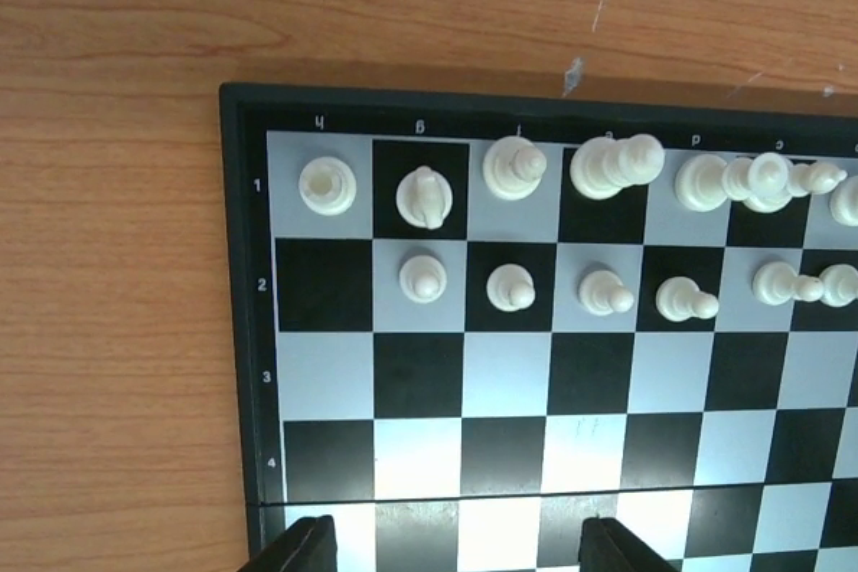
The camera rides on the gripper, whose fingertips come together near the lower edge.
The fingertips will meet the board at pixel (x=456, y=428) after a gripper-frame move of 0.1 cm left, 4.1 cm down and 10.2 cm forward.
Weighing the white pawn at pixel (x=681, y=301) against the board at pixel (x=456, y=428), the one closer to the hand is the board.
